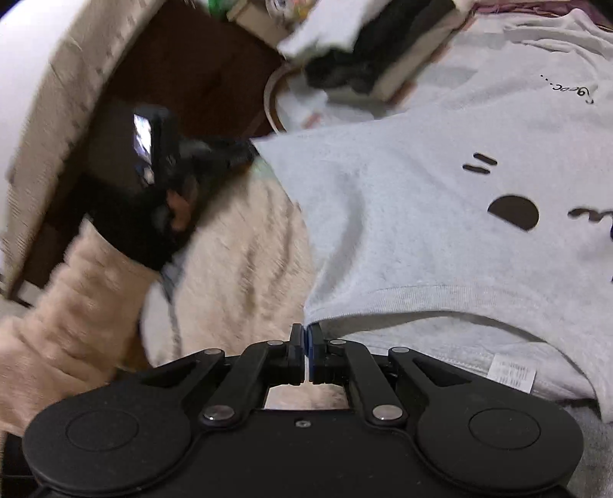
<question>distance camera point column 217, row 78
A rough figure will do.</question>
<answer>That's 27 in.</answer>
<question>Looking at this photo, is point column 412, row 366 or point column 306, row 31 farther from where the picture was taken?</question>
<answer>point column 306, row 31</answer>
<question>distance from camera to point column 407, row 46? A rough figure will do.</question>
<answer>That's 16 in.</answer>
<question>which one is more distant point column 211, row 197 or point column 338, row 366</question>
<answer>My answer is point column 211, row 197.</answer>
